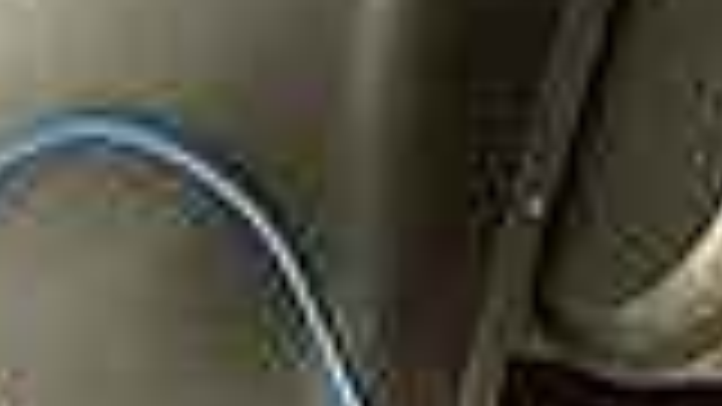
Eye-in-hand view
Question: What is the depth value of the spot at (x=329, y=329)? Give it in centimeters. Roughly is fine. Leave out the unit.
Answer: 21

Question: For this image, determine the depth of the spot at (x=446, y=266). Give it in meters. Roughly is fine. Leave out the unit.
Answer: 0.20

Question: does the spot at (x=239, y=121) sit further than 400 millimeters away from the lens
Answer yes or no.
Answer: no

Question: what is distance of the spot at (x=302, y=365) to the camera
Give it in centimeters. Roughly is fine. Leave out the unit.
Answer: 21

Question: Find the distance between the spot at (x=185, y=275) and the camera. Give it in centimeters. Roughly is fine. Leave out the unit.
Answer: 19

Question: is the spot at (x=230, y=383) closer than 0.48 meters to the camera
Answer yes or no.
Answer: yes

